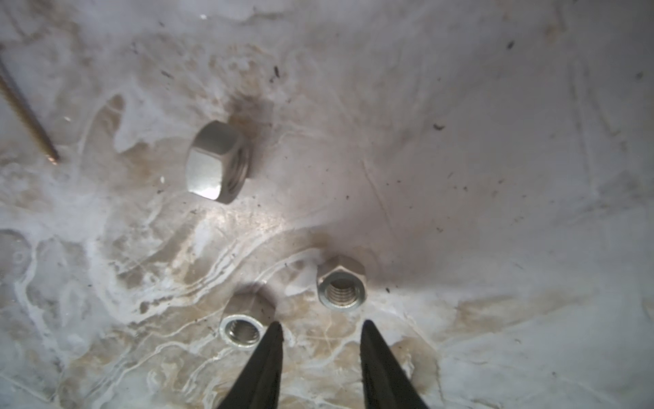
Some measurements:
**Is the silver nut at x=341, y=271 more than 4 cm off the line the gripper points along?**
No

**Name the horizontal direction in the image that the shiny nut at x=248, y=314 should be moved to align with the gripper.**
Right

